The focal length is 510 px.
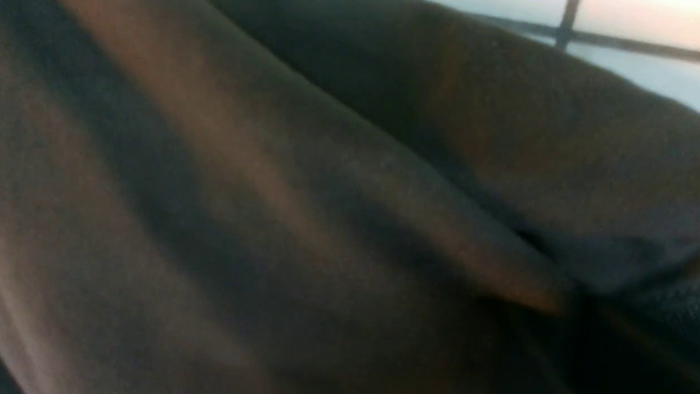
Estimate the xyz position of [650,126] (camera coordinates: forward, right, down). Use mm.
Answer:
(101, 59, -14)

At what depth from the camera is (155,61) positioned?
120 mm

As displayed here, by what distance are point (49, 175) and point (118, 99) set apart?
0.083 feet

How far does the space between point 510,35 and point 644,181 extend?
0.04m

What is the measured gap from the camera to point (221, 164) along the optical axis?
0.12 metres

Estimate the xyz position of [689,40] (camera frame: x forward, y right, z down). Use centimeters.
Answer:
(9.8, 6.5, -3.0)

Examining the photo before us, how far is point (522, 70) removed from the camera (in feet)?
0.35

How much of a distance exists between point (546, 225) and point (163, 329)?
93mm

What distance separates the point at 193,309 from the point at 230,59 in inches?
2.38

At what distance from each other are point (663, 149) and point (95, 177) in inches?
5.00

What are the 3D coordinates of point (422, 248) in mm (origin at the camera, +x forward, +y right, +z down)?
(113, 16, 12)

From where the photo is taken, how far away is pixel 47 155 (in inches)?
4.96

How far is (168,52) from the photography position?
11.8 cm

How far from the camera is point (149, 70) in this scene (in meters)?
0.12

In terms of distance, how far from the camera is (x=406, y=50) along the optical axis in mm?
113

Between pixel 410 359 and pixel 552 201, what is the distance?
4.8 cm

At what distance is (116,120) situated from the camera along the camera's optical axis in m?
0.13

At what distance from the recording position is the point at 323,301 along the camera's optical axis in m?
0.12
